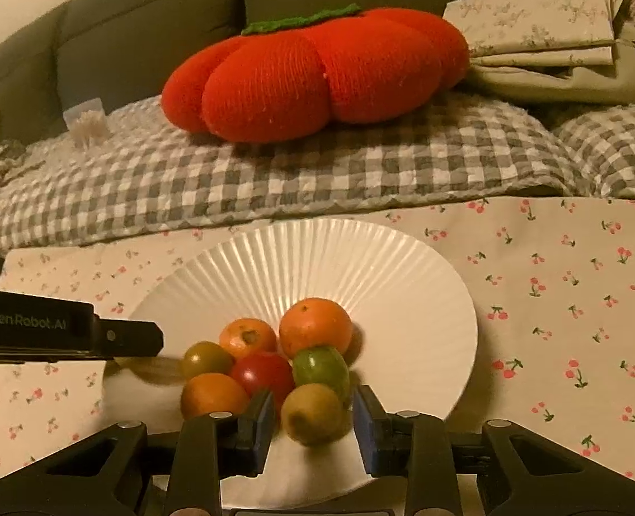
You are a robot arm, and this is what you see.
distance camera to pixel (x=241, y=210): 39 cm
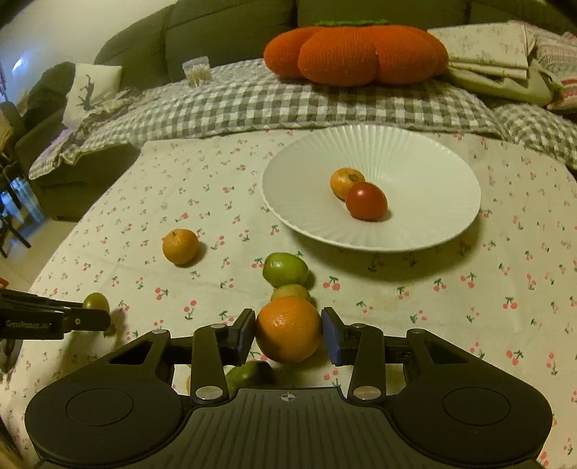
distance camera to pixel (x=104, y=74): 83 cm
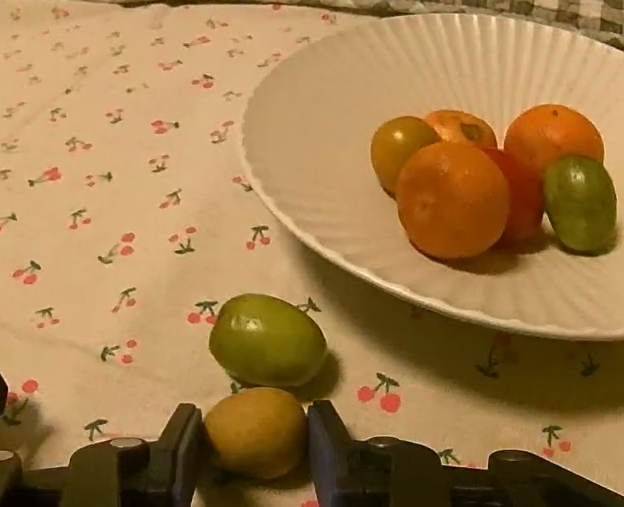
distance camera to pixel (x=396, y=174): 21 cm
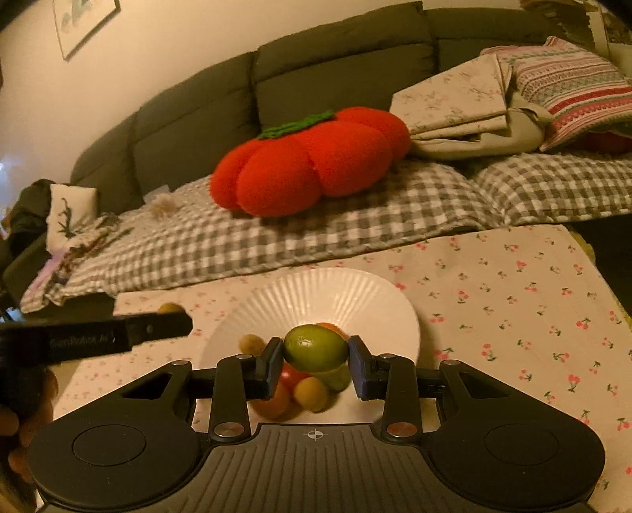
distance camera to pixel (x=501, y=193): 38 cm
